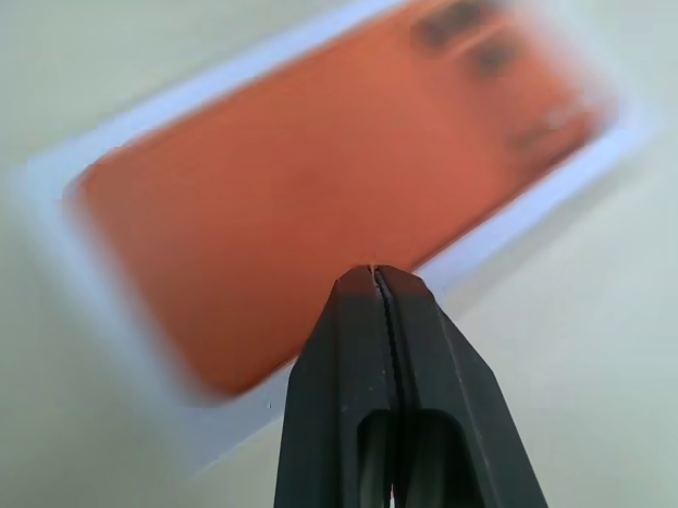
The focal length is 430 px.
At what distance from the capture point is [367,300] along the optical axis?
0.246ft

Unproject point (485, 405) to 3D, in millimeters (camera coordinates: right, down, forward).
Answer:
(21, 22, 61)

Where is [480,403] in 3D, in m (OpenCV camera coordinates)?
(0.020, 0.021, 0.061)

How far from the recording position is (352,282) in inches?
3.26

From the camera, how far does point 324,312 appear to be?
0.251ft

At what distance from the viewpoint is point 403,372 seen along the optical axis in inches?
2.51

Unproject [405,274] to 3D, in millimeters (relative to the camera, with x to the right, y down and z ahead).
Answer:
(13, 4, 87)

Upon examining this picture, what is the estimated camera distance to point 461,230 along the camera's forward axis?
0.431ft

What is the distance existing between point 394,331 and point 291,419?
0.021 meters

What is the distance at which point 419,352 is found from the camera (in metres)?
0.065

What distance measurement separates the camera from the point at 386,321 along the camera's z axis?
0.073m

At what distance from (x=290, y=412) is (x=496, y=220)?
0.331 feet

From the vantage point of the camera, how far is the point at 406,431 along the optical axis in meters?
0.060

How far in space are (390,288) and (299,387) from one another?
25 millimetres

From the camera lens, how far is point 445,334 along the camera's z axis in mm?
69
